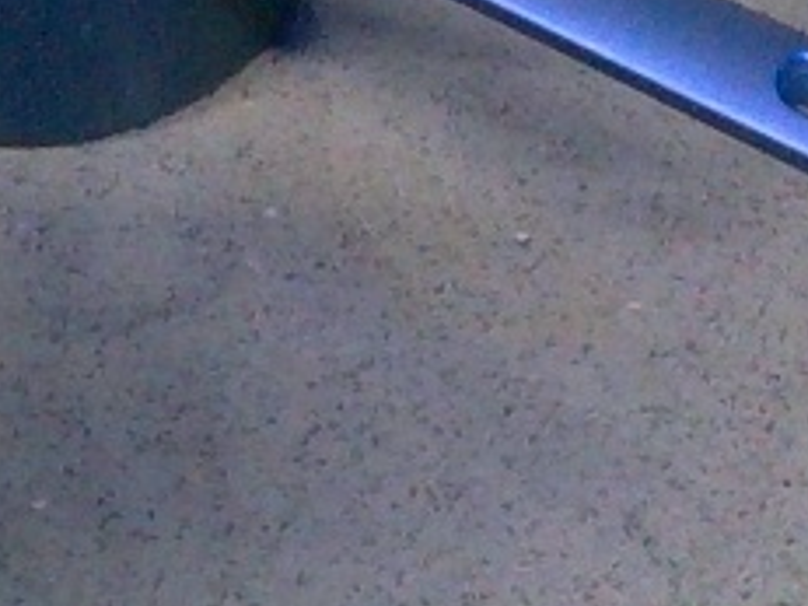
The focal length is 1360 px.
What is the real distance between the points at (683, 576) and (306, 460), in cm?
9.1
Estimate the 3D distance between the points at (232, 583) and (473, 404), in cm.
7.2
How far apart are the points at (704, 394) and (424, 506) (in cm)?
7.7
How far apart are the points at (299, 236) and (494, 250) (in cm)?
5.2
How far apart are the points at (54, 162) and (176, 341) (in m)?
0.068
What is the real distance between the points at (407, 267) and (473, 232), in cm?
2.1
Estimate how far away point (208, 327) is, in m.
0.348
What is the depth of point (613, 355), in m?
0.347
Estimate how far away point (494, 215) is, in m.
0.371
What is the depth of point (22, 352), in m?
0.344
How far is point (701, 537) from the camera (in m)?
0.316
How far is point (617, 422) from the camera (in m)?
0.335
